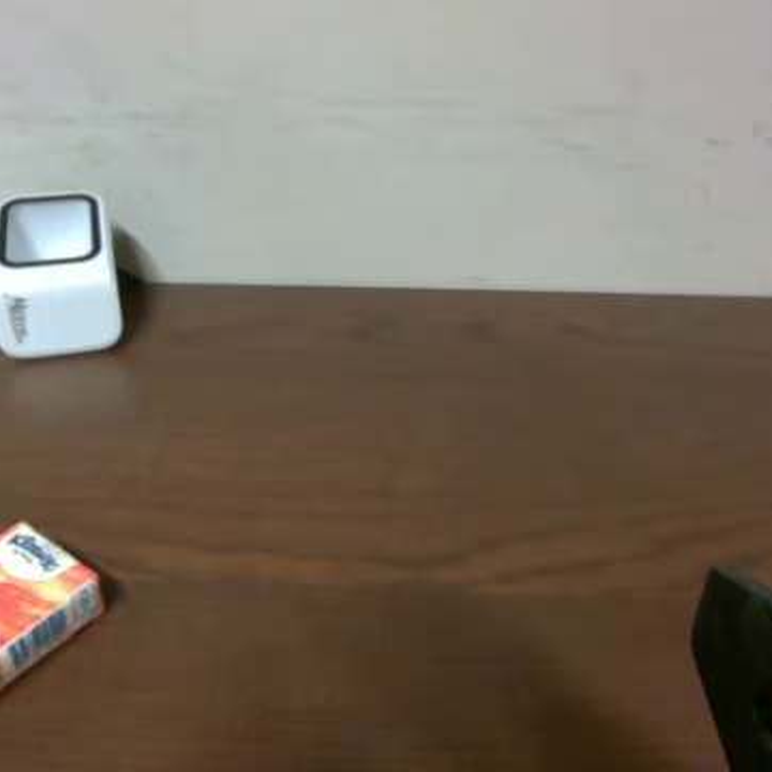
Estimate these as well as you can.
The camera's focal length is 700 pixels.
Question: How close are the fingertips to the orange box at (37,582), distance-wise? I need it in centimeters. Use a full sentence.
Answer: Distance from the claw tips to the orange box at (37,582) is estimated at 22.5 centimeters.

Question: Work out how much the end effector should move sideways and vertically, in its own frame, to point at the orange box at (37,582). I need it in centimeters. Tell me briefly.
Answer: It's 12.1 centimeters to the left and 11.8 centimeters down.

